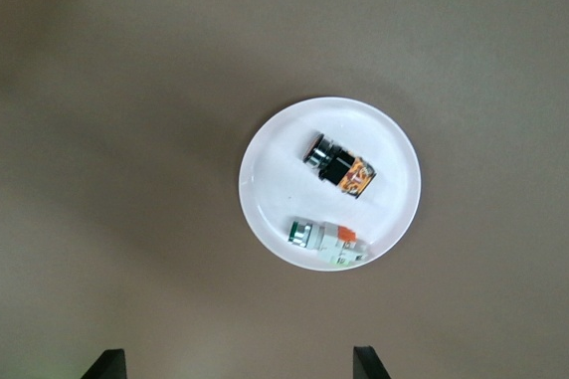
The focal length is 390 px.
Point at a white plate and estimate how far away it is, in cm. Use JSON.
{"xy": [281, 190], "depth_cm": 41.9}
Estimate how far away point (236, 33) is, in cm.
37.9
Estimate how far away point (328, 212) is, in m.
0.42
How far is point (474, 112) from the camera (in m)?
0.37
